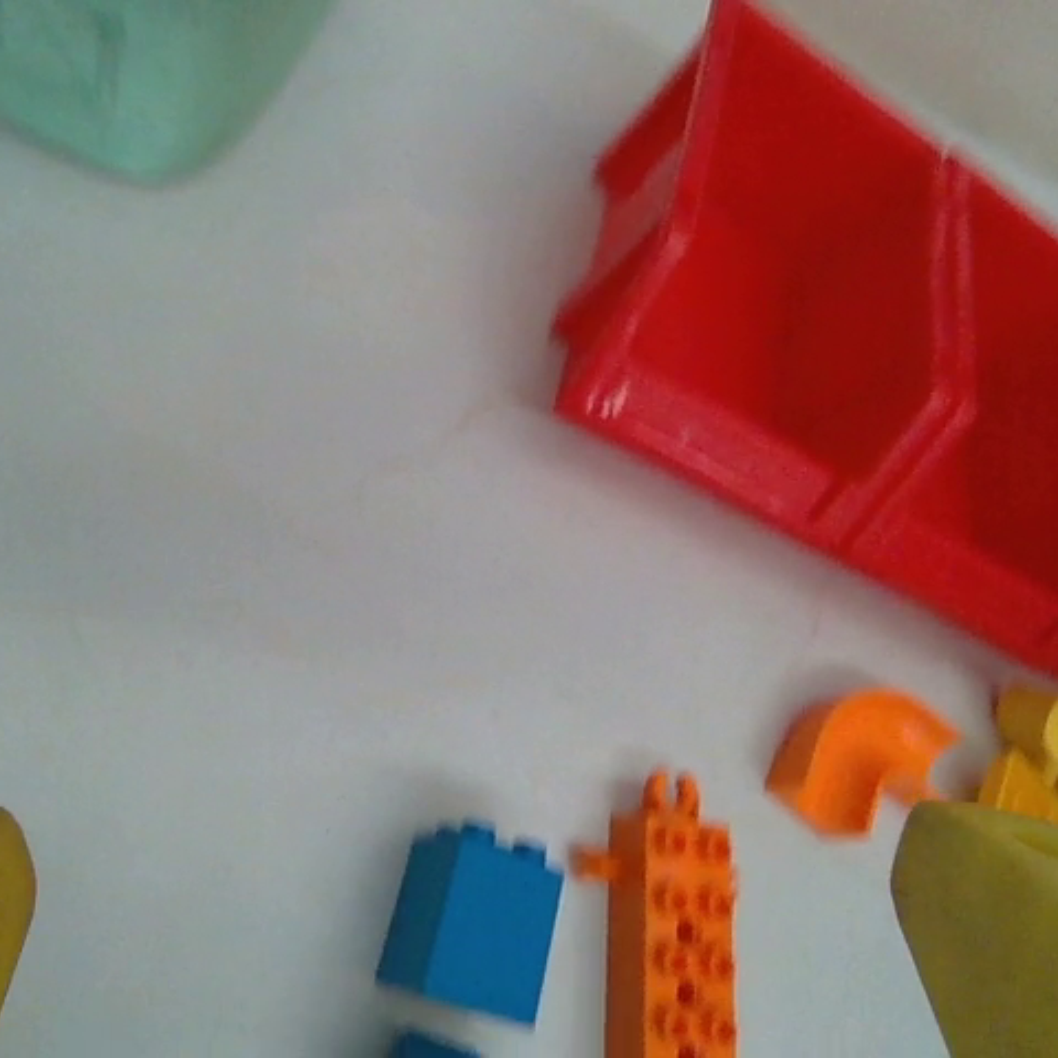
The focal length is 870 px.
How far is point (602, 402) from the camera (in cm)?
28.5
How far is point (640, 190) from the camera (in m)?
0.335
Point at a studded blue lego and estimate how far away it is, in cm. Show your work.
Pixel: (468, 946)
Endpoints: (454, 1003), (495, 839)
Apparent span = √((495 − 454)² + (1003 − 839)²) = 169 px
Physical span ≈ 3.9 cm
Depth = focal length × physical span ÷ apparent span = 870 × 3.9 ÷ 169 = 20.1 cm
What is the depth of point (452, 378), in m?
0.306
